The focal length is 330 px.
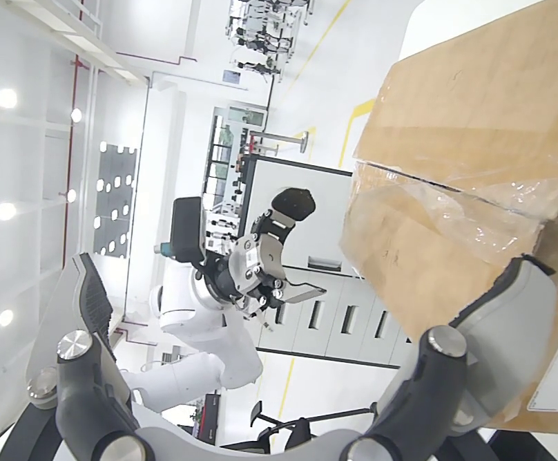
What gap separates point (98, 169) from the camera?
596.5cm

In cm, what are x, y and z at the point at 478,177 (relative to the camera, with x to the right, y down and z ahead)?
(11.2, -2.8, 19.2)

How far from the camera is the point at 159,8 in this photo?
544.3 cm

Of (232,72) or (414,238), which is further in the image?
(232,72)

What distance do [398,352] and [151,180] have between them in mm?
5606

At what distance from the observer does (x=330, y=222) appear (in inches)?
44.62

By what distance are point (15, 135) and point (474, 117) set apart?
5.89 metres

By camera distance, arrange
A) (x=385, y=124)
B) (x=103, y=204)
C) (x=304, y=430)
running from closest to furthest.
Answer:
(x=385, y=124)
(x=304, y=430)
(x=103, y=204)

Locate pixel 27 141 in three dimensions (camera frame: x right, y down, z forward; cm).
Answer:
(-371.3, -128.0, 469.4)

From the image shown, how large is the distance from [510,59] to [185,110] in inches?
242.49

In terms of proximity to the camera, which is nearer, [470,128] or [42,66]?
[470,128]

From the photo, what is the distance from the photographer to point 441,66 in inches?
10.33

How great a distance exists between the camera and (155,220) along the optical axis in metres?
6.06

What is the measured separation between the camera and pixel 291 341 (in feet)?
3.76

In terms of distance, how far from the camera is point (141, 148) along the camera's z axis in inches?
230.94

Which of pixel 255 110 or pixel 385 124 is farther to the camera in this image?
pixel 255 110

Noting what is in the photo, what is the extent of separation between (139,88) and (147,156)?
1.23 meters

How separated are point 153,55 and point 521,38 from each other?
21.614ft

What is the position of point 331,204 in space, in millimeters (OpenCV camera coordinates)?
(182, -74, 1138)

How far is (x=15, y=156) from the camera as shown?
14.881 feet

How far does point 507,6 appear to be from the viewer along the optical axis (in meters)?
0.45

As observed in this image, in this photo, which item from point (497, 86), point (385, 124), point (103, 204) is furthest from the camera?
point (103, 204)

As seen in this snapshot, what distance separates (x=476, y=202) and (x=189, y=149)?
6078mm
